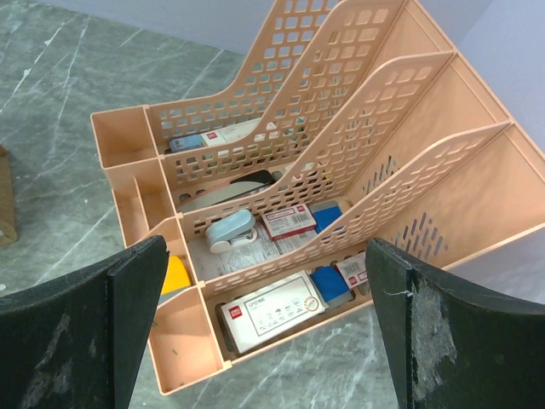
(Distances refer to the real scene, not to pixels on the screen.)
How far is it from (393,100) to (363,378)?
330 millimetres

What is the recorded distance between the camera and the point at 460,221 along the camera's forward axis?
336 mm

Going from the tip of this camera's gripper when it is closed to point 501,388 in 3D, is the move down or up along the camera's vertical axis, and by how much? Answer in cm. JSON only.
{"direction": "down", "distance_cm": 2.0}

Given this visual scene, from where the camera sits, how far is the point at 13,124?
1.542 feet

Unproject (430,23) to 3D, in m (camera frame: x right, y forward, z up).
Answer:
(0.141, 0.309, 0.167)

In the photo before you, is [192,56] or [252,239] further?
[192,56]

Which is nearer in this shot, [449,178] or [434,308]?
[434,308]

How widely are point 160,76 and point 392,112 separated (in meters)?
0.407

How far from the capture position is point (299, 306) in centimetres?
39.5

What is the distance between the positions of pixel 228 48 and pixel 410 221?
46.2 centimetres

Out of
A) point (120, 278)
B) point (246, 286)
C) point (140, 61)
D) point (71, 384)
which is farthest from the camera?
point (140, 61)

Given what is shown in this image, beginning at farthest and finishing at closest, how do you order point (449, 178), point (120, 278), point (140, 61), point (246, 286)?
point (140, 61) > point (246, 286) > point (449, 178) > point (120, 278)

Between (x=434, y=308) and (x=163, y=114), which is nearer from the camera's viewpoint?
(x=434, y=308)

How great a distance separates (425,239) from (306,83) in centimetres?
22.5

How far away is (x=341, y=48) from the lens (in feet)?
1.151

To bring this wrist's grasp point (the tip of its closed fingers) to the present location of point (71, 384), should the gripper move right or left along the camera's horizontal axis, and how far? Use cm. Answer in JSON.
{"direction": "left", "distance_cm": 4.6}

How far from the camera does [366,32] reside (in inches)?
13.65

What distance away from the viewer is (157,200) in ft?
1.483

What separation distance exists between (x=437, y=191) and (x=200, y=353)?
0.319 m

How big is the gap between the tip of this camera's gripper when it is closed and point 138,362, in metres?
0.069

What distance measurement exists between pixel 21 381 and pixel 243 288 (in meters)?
0.371

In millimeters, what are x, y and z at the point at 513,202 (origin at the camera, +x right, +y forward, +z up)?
(200, 282, 0)

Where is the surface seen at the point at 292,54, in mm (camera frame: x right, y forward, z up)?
(18, 442, 196)

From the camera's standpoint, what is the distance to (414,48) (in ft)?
1.091

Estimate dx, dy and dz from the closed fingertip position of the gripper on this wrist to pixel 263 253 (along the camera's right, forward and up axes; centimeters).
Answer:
(-1.7, 29.0, -5.0)

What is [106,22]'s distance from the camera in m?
0.598

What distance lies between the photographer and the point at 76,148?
0.473 meters
